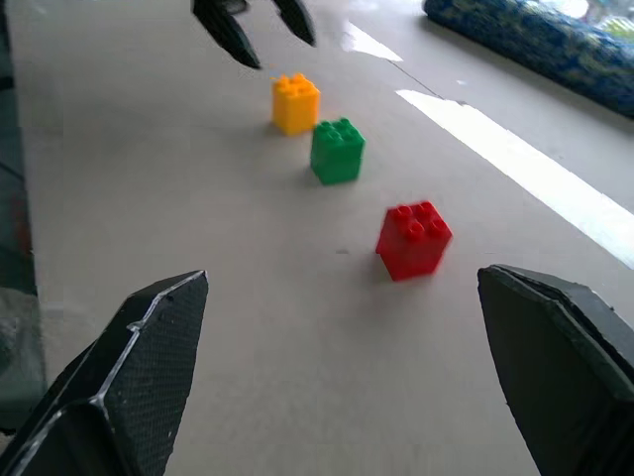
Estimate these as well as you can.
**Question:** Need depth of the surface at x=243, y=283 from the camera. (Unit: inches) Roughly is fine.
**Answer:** 9 in

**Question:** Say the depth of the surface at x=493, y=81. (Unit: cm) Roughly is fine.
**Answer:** 41 cm

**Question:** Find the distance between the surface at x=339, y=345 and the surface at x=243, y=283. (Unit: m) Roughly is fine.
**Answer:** 0.06 m

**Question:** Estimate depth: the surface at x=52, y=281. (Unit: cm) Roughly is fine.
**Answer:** 21 cm

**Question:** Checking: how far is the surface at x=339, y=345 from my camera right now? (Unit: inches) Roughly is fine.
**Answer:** 8 in

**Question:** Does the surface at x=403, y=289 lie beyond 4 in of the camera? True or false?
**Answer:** true

